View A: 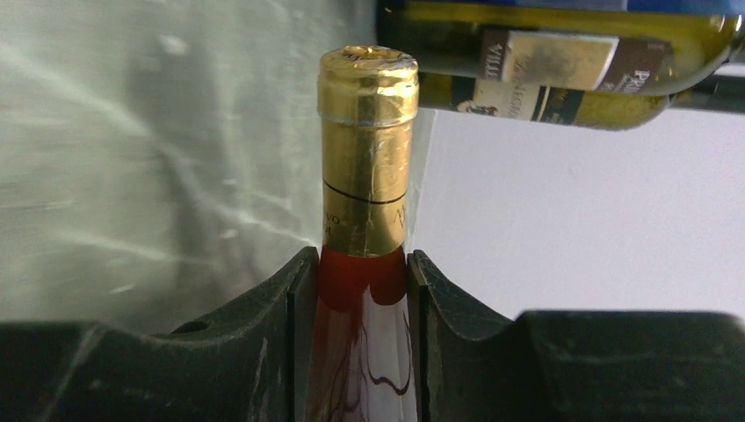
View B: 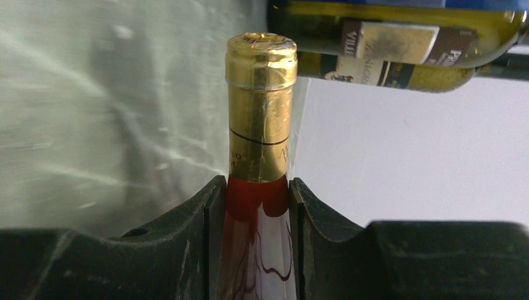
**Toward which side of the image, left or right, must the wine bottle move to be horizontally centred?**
left

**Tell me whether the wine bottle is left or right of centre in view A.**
right

